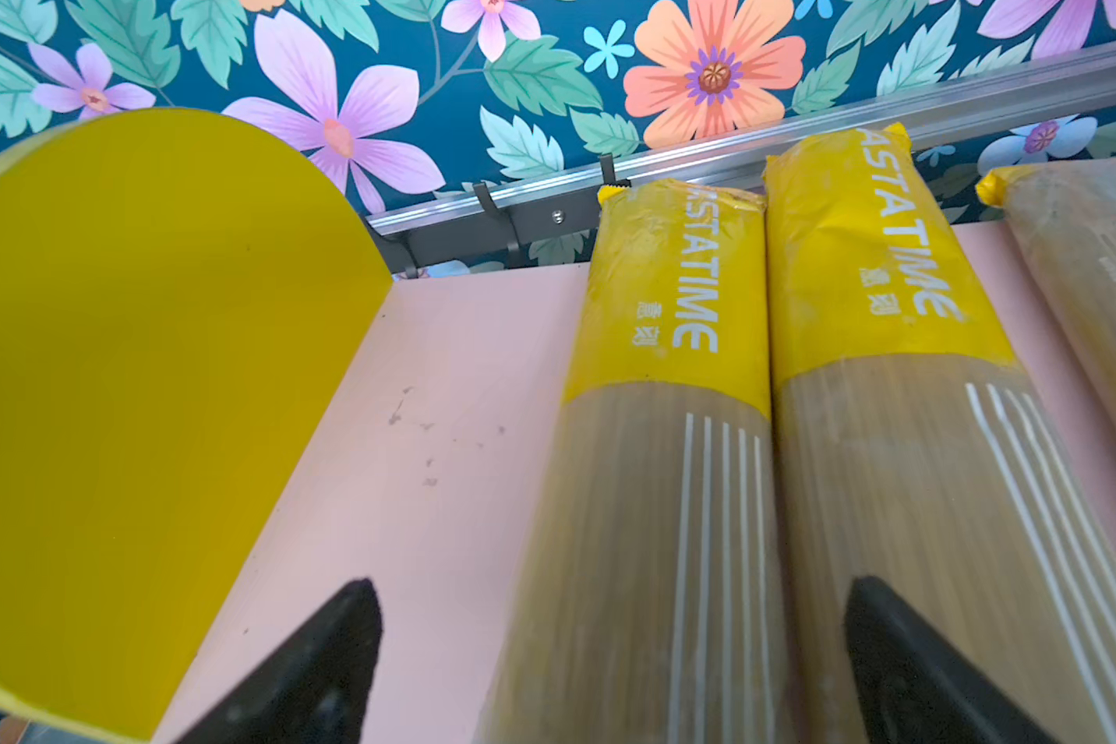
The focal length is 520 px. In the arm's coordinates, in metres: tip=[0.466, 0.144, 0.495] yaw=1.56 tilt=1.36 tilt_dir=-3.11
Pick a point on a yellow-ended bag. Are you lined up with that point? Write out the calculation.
Yellow-ended bag: pixel (661, 435)
Where the gripper would land if it went straight down: (633, 670)
Offset right in the picture ≈ 0.011 m
Offset up in the picture ≈ 0.057 m
Picture right, in the arm's axes = (cos(yaw), sin(yaw)) = (cos(1.56), sin(1.56)) = (0.011, 1.000)
Picture up, in the arm's axes = (-sin(yaw), cos(yaw)) = (-1.000, 0.011)
Move = offset right * picture right + offset up * picture up = 0.011 * (0.011, 1.000) + 0.057 * (-1.000, 0.011) = (-0.057, 0.012) m
Target = tip + move = (0.466, 0.144) + (-0.057, 0.012) = (0.409, 0.156) m
Length of the move = sqrt((-0.057)^2 + 0.012^2) = 0.058 m
Lined up (within 0.02 m)? 0.058 >= 0.02, so no
